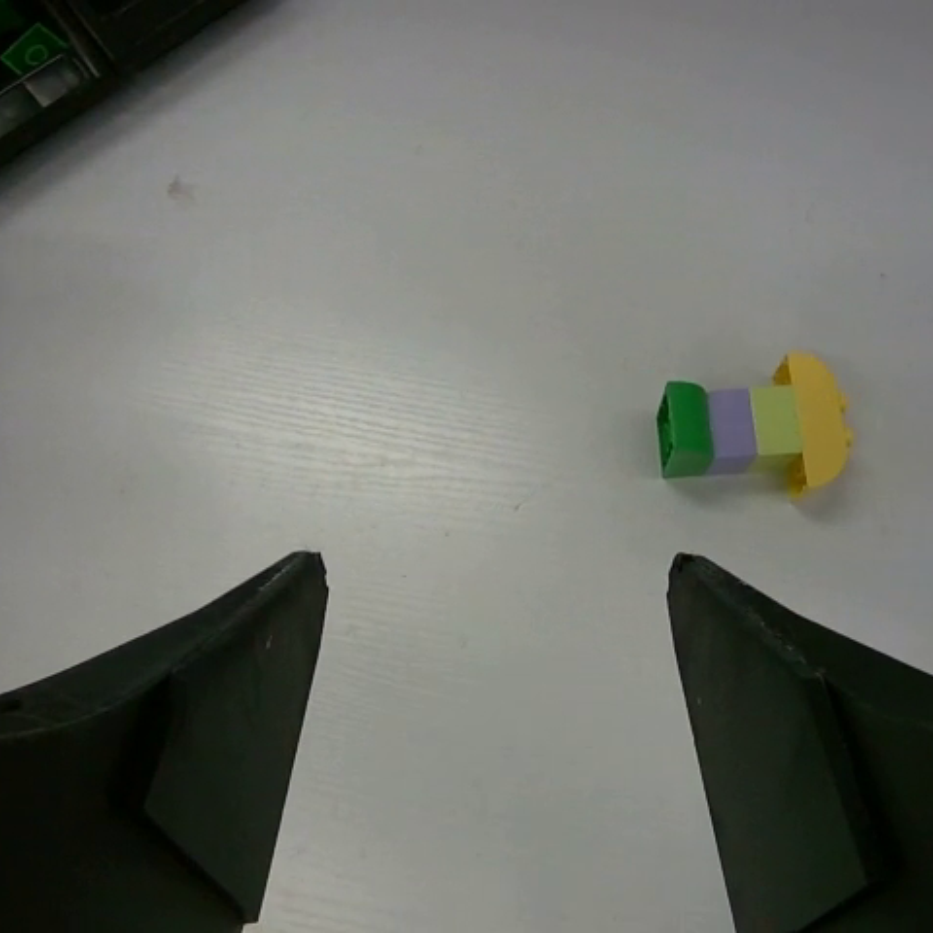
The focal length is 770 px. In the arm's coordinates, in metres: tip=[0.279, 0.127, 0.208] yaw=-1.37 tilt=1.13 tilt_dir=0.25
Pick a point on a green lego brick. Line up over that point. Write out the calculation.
Green lego brick: pixel (687, 451)
Going straight down, the gripper lands at: (548, 630)
Offset right in the image ≈ 0.062 m
Offset up in the image ≈ 0.072 m
Image right, in the arm's axes = (cos(yaw), sin(yaw)) = (cos(-1.37), sin(-1.37)) = (0.199, -0.980)
Image up, in the arm's axes = (-sin(yaw), cos(yaw)) = (0.980, 0.199)
Move = offset right × image right + offset up × image up = 0.062 × (0.199, -0.980) + 0.072 × (0.980, 0.199) = (0.083, -0.046) m
Target = tip + move = (0.279, 0.127) + (0.083, -0.046) = (0.362, 0.081) m
Length of the move = √(0.083² + (-0.046)²) = 0.095 m
Lined up before moving (within 0.02 m)? 0.095 ≥ 0.02, so no
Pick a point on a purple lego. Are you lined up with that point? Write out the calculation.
Purple lego: pixel (729, 416)
Going straight down, the gripper lands at: (548, 630)
Offset right in the image ≈ 0.083 m
Offset up in the image ≈ 0.090 m
Image right, in the arm's axes = (cos(yaw), sin(yaw)) = (cos(-1.37), sin(-1.37)) = (0.199, -0.980)
Image up, in the arm's axes = (-sin(yaw), cos(yaw)) = (0.980, 0.199)
Move = offset right × image right + offset up × image up = 0.083 × (0.199, -0.980) + 0.090 × (0.980, 0.199) = (0.105, -0.063) m
Target = tip + move = (0.279, 0.127) + (0.105, -0.063) = (0.384, 0.064) m
Length of the move = √(0.105² + (-0.063)²) = 0.122 m
Lined up (within 0.02 m)? 0.122 ≥ 0.02, so no
